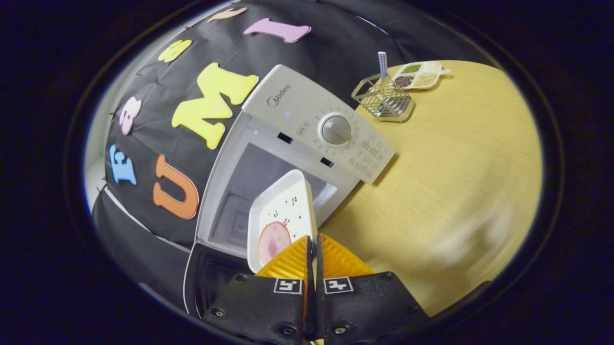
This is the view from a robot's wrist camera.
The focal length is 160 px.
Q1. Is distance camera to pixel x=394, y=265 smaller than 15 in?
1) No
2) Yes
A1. 2)

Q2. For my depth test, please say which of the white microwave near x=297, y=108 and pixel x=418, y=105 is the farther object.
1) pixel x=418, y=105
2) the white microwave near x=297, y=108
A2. 1)

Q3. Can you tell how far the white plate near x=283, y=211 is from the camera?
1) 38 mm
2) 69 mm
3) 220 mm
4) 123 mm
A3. 3)

